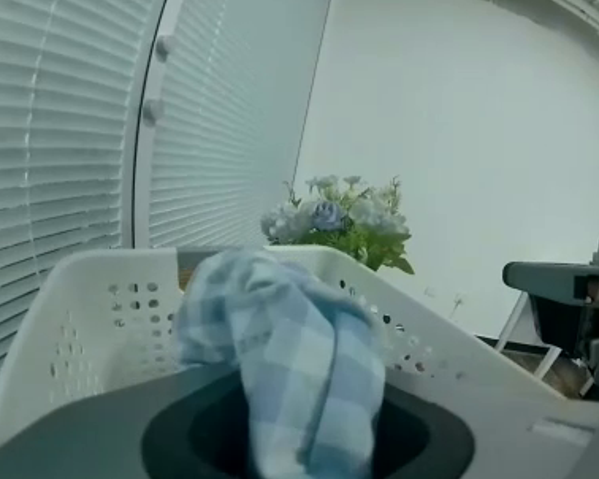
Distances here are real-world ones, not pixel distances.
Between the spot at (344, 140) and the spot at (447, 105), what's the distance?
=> Close to 2.5ft.
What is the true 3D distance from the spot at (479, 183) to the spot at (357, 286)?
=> That's roughly 5.8ft.
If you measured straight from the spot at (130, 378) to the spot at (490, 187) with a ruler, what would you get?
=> roughly 6.7ft
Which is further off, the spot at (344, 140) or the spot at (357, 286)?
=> That's the spot at (344, 140).
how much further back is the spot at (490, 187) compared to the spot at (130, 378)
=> The gap is 4.1ft.
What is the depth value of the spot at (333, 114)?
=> Roughly 4.8ft from the viewpoint.
